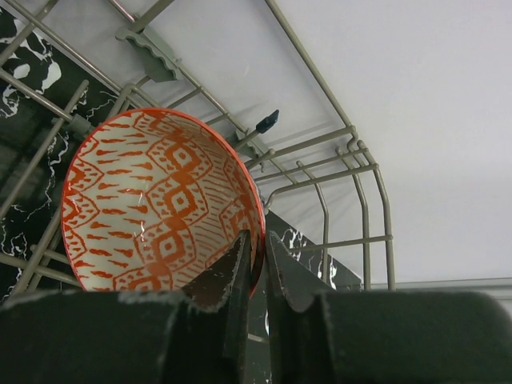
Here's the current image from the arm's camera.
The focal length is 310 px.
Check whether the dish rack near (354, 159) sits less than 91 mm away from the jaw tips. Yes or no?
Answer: No
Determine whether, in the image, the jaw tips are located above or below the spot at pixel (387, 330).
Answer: Above
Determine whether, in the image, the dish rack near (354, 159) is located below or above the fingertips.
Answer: Above
